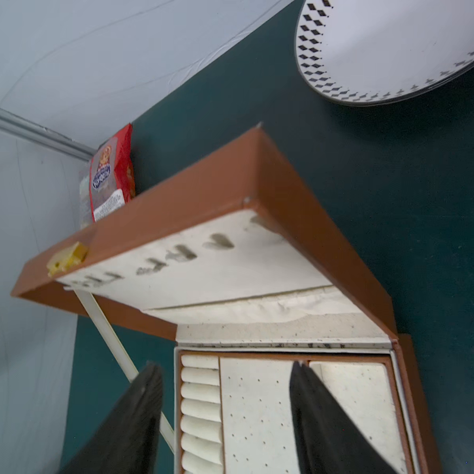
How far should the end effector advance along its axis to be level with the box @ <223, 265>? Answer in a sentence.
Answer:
Looking down the gripper's axis, the fingertips are behind the box @ <223, 265> by 5.2 centimetres.
